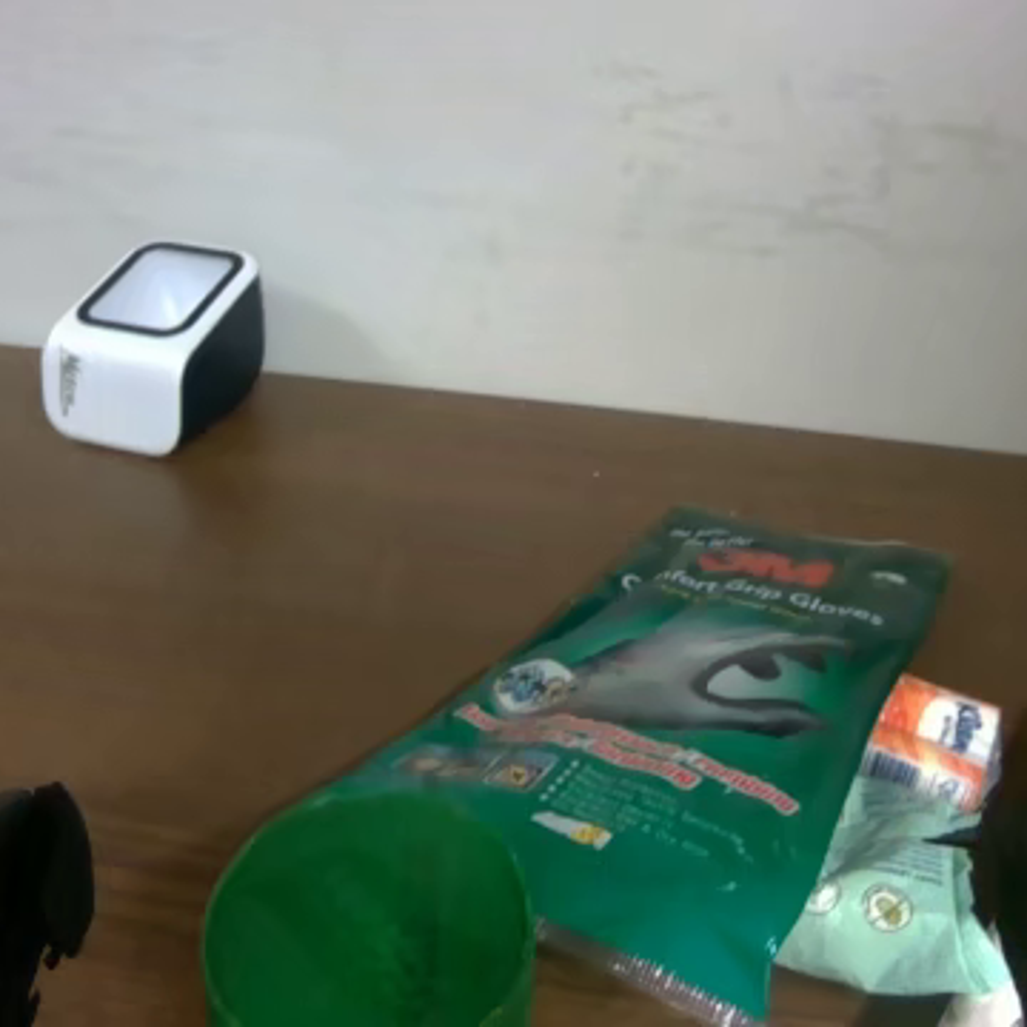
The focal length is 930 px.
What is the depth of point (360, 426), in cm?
57.3
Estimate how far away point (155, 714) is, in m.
0.345
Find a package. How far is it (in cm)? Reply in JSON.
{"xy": [654, 740], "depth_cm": 28.3}
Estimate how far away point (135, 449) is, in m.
0.520
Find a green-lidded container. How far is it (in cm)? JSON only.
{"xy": [369, 931], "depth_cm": 18.5}
